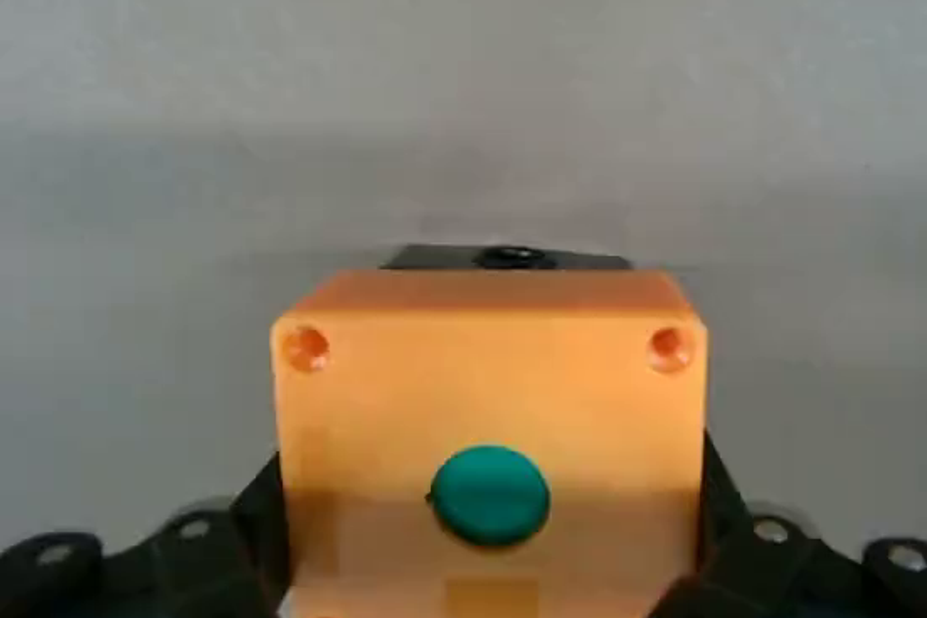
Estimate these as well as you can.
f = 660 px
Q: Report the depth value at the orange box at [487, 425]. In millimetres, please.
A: approx. 116 millimetres
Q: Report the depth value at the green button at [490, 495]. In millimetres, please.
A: approx. 118 millimetres
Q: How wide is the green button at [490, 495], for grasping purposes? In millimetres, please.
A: approx. 21 millimetres
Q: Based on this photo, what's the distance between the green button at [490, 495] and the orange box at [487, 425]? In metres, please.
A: approx. 0.013 metres
